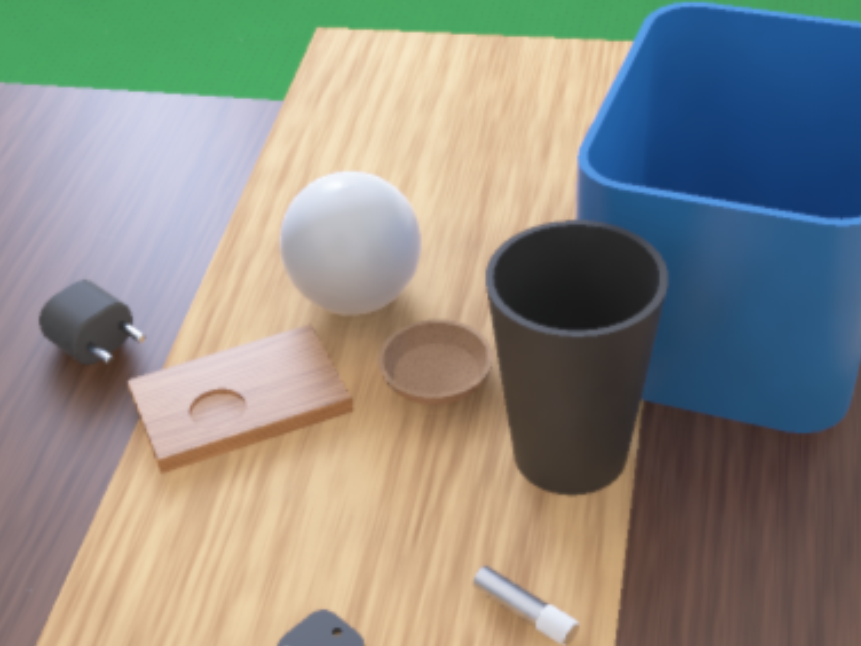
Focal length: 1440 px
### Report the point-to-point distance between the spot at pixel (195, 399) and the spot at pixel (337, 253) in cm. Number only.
9.1

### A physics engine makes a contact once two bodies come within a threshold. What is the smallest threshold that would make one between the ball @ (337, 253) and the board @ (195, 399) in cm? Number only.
0.9

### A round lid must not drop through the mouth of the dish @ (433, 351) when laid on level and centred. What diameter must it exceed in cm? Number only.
4.7

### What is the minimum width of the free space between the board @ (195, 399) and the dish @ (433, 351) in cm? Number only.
1.7

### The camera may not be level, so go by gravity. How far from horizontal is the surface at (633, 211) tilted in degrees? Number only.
90

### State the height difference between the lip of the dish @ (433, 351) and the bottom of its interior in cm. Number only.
0.9

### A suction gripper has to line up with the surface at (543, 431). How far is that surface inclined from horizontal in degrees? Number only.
84

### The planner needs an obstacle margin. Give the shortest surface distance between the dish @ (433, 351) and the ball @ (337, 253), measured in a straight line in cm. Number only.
1.5

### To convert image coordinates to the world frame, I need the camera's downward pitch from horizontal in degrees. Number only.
41

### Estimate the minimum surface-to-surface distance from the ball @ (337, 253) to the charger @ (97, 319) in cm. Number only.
7.2

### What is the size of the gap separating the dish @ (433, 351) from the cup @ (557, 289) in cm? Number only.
2.5

